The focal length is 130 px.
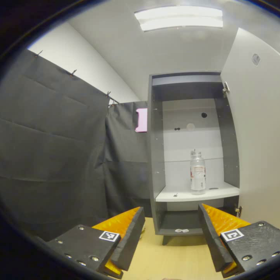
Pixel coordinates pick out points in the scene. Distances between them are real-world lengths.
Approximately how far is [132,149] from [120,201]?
2.104ft

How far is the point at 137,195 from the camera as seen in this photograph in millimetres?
1111

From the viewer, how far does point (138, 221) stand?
104 mm

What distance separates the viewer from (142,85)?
3006 mm

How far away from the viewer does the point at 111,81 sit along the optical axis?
223.6cm

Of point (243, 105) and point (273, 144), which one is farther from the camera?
point (243, 105)

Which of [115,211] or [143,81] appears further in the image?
[143,81]

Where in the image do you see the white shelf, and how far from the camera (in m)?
[187, 194], 0.465 m

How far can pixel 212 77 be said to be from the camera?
48.9 cm

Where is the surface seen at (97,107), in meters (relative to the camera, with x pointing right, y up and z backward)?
(-0.518, 0.425, -1.372)

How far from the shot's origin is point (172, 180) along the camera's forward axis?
718 millimetres

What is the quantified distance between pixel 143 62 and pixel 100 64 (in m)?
0.888

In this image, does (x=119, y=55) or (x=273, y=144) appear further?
(x=119, y=55)

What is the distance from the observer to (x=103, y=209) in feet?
3.433

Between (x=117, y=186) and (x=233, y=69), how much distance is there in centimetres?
136.6

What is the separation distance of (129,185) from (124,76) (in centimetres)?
267.3

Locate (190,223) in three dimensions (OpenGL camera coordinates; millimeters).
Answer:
(231, -492, -467)

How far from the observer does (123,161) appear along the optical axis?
1.238 m
